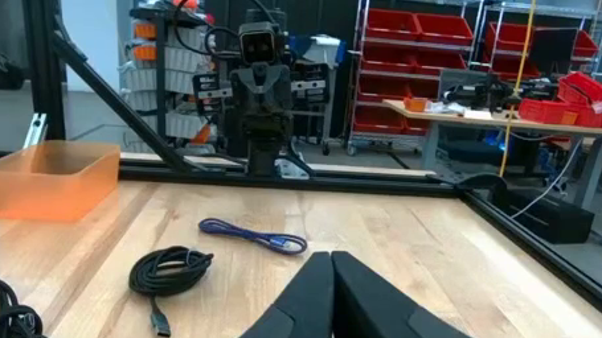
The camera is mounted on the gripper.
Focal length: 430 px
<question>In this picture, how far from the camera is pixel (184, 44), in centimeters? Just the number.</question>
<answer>256.4</answer>
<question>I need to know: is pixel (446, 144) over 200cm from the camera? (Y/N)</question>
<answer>Y</answer>
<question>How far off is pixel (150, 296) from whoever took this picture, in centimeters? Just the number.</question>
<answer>39.2</answer>
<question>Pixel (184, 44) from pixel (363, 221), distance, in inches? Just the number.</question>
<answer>88.0</answer>
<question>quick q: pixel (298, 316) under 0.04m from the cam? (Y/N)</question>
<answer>N</answer>
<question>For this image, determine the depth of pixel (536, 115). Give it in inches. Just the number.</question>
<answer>100.9</answer>
